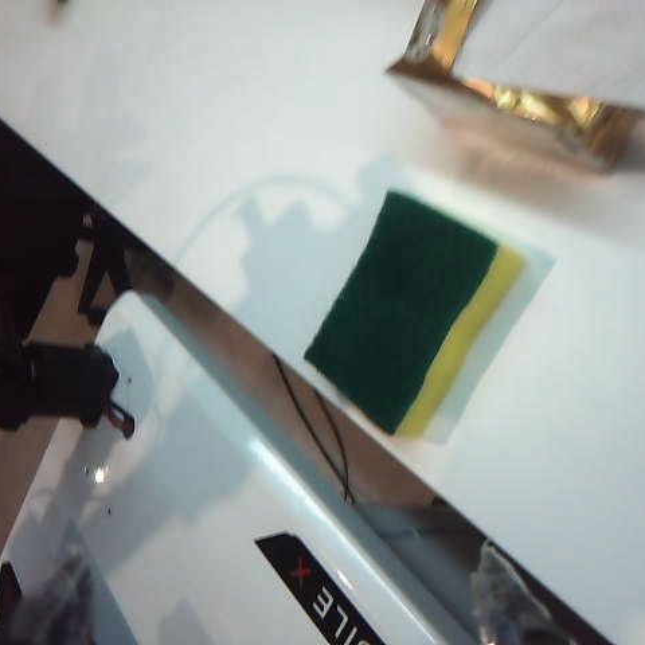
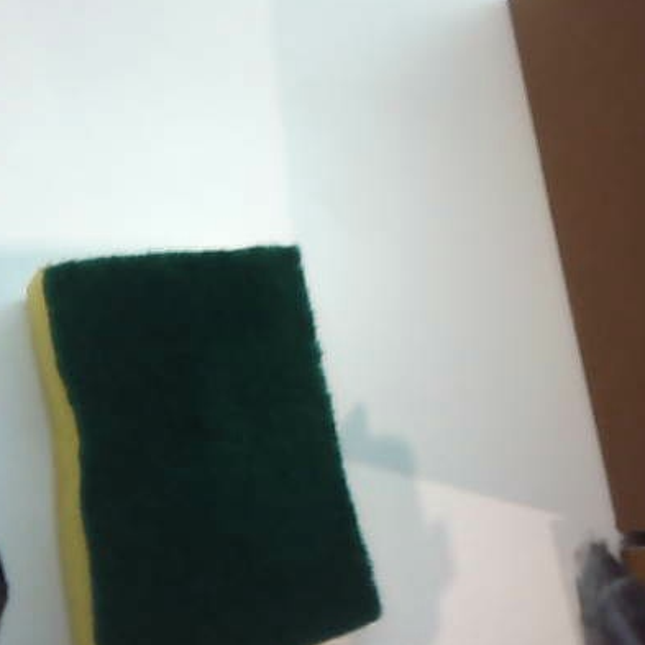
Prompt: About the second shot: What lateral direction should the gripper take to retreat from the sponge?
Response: Right.

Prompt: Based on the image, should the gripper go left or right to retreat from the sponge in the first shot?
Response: Left.

